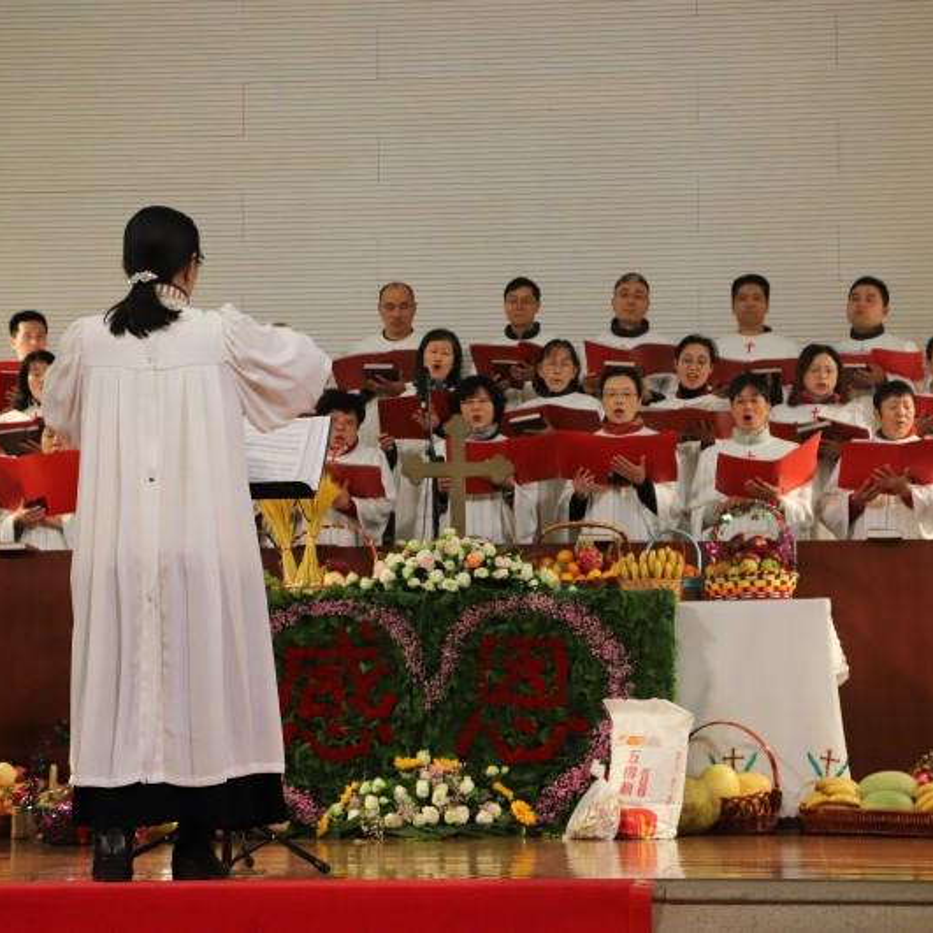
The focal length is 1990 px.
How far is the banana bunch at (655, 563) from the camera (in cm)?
710.2
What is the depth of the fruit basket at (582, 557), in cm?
720.3
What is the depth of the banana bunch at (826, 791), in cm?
671.1
